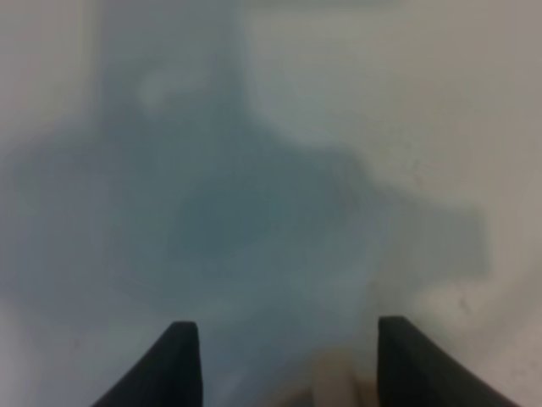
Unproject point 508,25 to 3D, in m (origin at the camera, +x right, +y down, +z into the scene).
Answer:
(0.088, -0.069, 0.197)

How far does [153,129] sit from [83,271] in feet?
0.192

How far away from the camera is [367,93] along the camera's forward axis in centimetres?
19.5

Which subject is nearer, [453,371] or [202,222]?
[453,371]

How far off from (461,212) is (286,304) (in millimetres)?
74

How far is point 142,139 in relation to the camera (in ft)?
0.637

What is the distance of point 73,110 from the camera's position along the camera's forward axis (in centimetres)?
19.5

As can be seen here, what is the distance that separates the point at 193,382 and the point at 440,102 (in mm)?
139

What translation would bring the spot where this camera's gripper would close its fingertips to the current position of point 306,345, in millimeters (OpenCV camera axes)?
(8, 20, 64)

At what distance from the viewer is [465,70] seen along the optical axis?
0.196 metres

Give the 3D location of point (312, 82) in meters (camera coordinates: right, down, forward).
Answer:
(0.014, -0.047, 0.196)

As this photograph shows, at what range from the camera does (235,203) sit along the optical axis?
19.2 cm

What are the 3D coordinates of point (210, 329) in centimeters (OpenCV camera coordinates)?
(-2.4, 4.5, 18.8)

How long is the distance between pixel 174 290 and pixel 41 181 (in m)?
0.064

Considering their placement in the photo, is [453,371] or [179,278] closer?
[453,371]

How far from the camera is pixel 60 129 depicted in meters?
0.194

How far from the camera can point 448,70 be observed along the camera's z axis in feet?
0.643

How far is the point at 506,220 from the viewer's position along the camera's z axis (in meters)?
0.191

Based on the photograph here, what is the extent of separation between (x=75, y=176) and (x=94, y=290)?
4.3cm

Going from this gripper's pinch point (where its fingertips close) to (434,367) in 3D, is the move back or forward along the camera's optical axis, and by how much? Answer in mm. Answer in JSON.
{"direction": "back", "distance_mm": 30}

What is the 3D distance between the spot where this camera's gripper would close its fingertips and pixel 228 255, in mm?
71

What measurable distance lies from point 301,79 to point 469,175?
0.237ft

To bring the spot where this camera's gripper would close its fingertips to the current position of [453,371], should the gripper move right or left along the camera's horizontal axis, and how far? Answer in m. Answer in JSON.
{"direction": "right", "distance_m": 0.028}

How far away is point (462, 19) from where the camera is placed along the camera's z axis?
197 millimetres

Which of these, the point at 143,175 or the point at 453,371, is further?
the point at 143,175
